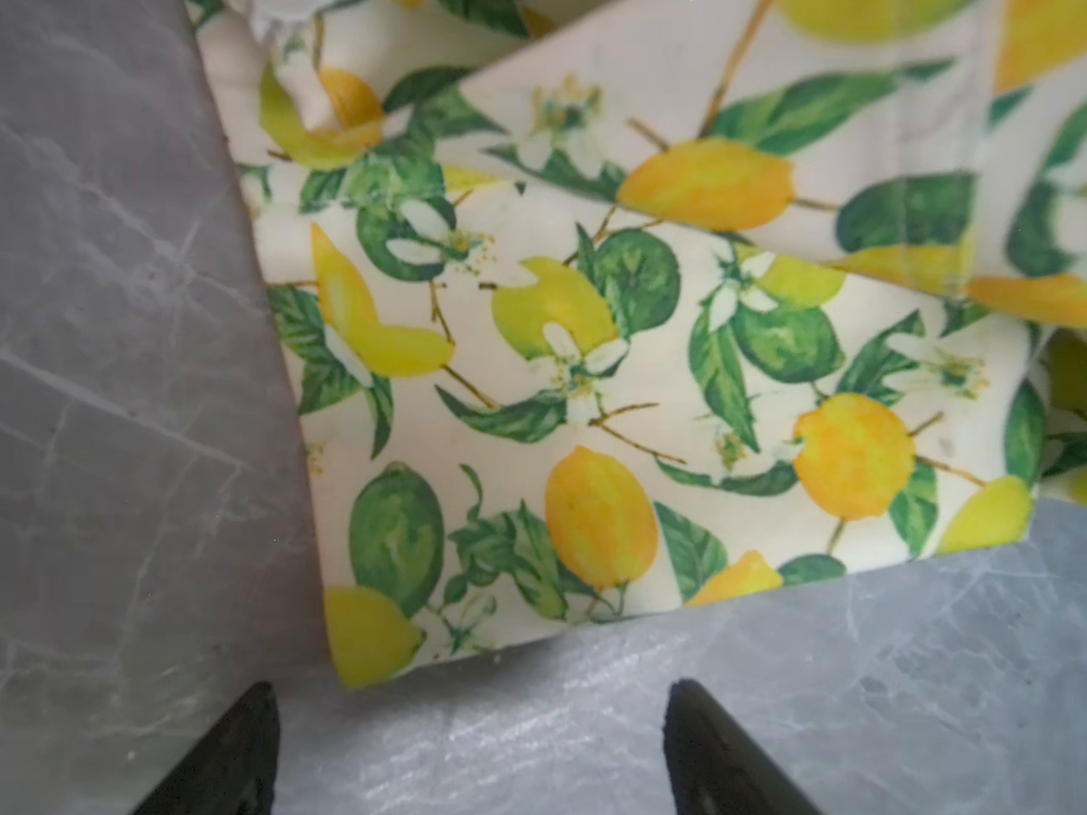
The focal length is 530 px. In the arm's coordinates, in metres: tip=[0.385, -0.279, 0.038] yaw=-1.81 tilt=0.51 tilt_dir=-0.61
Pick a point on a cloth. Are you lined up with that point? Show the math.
Cloth: pixel (820, 204)
Going straight down, the gripper lands at: (464, 664)
Gap right in the picture ≈ 0.046 m
Gap up in the picture ≈ 0.078 m
Picture right, in the arm's axes = (cos(yaw), sin(yaw)) = (cos(-1.81), sin(-1.81)) = (-0.237, -0.972)
Picture up, in the arm's axes = (-sin(yaw), cos(yaw)) = (0.972, -0.237)
Move = gap right · picture right + gap up · picture up = 0.046 · (-0.237, -0.972) + 0.078 · (0.972, -0.237) = (0.065, -0.063) m
Goal = tip + move = (0.385, -0.279) + (0.065, -0.063) = (0.450, -0.342) m
Length of the move = √(0.065² + (-0.063)²) = 0.091 m
Lined up (within 0.02 m)? 0.091 ≥ 0.02, so no
